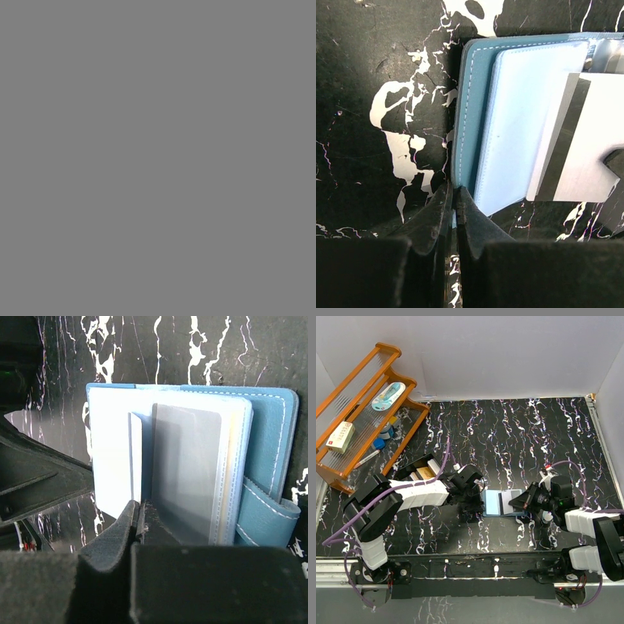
Operator: Estimate the distance from the fingertips to the pale blue pocket page at column 518, row 122.
Robot: 4.9 centimeters
Operator: Estimate the distance from the fingertips to the whitish credit card at column 608, row 129.
Robot: 9.2 centimeters
